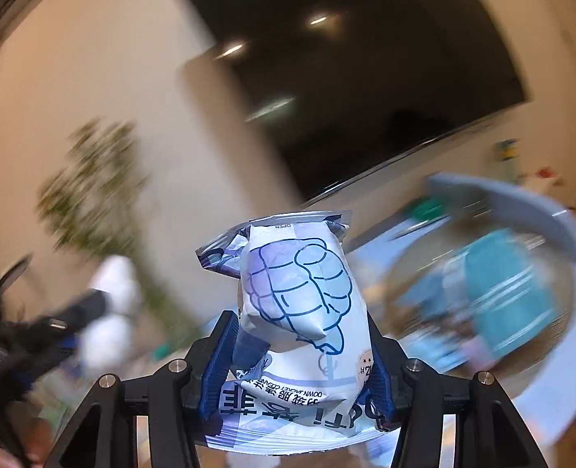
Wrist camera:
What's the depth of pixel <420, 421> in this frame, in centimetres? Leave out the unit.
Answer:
4.3
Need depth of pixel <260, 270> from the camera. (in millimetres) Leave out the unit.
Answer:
95
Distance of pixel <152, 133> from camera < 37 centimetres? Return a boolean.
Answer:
False
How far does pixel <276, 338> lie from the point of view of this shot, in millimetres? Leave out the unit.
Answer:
81
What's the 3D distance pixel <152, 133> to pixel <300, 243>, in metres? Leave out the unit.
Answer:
0.529
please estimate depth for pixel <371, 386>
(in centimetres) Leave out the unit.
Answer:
7.3
